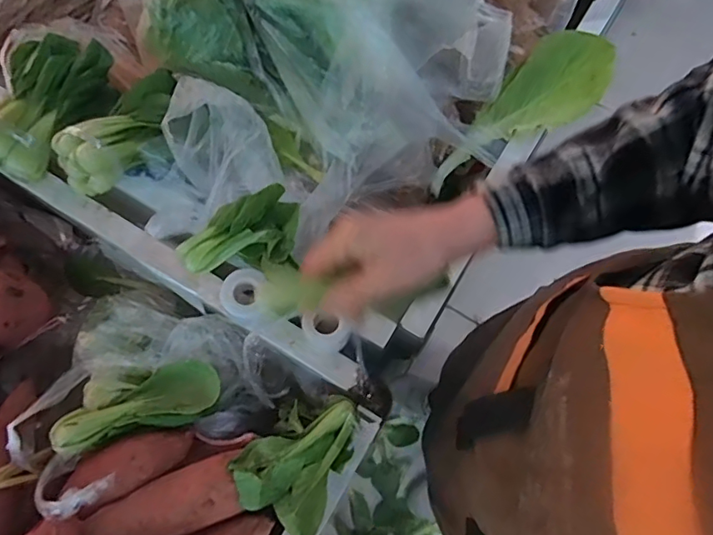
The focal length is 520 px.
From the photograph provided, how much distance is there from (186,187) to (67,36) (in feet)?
0.865

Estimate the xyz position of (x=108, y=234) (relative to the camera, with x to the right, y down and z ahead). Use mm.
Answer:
(-283, -38, 580)

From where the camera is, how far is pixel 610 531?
25.1 centimetres

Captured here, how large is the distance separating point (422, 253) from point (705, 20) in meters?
2.034

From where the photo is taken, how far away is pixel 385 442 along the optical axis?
52.59 inches

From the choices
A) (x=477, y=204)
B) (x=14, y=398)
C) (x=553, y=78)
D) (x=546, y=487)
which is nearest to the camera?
(x=546, y=487)

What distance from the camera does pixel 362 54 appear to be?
59.5 centimetres

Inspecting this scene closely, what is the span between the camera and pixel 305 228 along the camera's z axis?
1.830 feet

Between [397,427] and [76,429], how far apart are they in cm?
95.6

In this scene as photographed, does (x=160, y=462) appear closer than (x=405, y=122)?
Yes

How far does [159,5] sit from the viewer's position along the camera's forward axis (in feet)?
1.887

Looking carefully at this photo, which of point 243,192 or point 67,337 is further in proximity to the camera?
point 67,337

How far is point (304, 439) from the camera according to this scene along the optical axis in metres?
0.492

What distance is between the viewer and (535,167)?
36.7cm

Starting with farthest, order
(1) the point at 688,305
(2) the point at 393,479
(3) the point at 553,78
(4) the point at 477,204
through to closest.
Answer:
(2) the point at 393,479, (3) the point at 553,78, (4) the point at 477,204, (1) the point at 688,305

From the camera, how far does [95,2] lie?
30.65 inches

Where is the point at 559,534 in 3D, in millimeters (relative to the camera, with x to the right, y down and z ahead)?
(107, 141, 285)

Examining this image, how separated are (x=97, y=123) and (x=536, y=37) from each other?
1.716 ft

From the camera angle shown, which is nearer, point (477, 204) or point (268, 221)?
point (477, 204)

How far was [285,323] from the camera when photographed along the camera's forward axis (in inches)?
21.37

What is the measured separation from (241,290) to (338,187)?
0.157 meters

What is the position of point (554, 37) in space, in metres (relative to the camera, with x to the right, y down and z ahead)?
(0.228, -0.267, 0.622)

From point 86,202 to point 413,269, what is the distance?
16.66 inches
